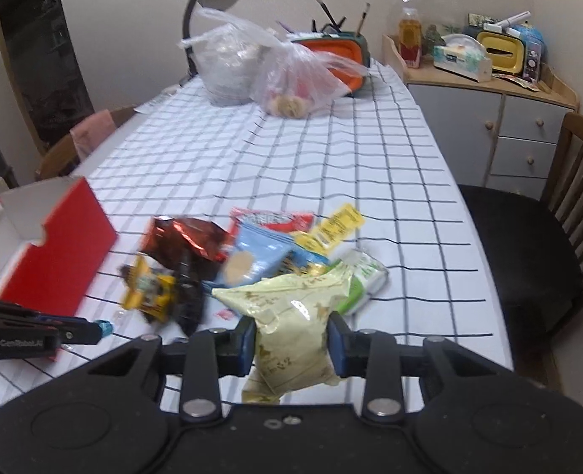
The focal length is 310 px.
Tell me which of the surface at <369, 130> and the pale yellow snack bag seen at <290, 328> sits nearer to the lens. the pale yellow snack bag seen at <290, 328>
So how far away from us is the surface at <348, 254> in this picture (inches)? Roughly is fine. 12 in
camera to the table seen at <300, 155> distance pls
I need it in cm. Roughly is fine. 49 cm
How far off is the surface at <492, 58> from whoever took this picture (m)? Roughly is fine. 0.71 m
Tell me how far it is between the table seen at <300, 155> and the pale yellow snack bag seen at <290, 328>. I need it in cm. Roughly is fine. 40 cm
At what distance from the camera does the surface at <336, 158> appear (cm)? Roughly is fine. 47 cm
